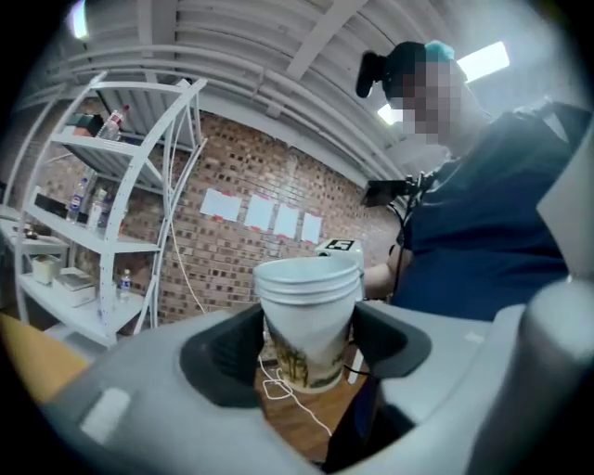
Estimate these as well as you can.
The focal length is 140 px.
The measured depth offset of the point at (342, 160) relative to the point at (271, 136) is 1.6 feet.
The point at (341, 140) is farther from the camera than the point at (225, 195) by 1.6 feet.
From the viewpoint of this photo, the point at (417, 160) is 5.1 feet away.
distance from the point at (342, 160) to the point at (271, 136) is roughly 3.3 feet
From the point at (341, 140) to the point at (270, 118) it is 2.9 feet.
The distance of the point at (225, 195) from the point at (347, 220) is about 4.5 feet.
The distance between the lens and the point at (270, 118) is 4.1 feet.
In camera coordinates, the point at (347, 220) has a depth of 5.5 feet.
